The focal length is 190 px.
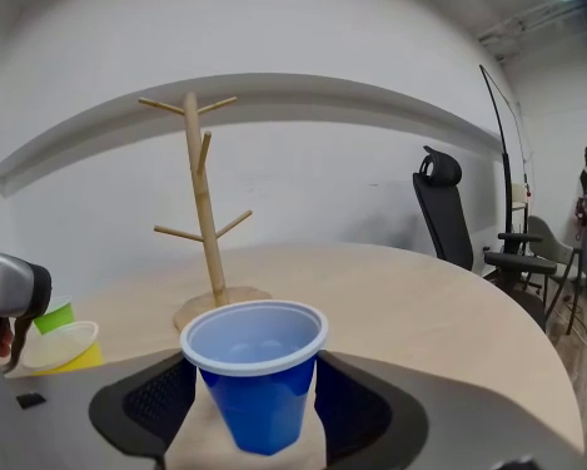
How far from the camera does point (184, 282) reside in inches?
16.45

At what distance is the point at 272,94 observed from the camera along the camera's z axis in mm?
848

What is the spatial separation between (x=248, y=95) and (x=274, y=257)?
0.80m

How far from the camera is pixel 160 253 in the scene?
0.75 metres

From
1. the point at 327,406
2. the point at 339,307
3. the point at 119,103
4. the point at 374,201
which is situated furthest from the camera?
the point at 374,201

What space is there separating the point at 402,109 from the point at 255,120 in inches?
37.68

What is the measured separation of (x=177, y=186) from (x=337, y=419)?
928 millimetres

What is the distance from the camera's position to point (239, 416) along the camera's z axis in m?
0.07

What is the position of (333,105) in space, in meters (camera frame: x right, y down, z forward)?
(0.240, -0.698, 0.955)

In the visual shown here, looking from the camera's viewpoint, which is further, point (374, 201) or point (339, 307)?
point (374, 201)

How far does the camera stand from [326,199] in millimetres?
982

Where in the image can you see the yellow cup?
(64, 346)

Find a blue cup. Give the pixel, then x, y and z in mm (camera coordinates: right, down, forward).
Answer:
(254,369), at (-13, 51, 61)

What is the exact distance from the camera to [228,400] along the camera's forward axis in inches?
2.73

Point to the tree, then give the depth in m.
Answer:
[203, 199], 0.240 m

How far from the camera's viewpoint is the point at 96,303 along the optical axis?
0.28m

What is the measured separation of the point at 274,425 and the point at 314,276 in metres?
0.33

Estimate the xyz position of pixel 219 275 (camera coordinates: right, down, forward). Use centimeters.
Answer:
(-10.8, 5.9, 25.9)

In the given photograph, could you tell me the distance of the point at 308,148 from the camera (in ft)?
3.05

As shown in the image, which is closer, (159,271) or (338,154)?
(159,271)
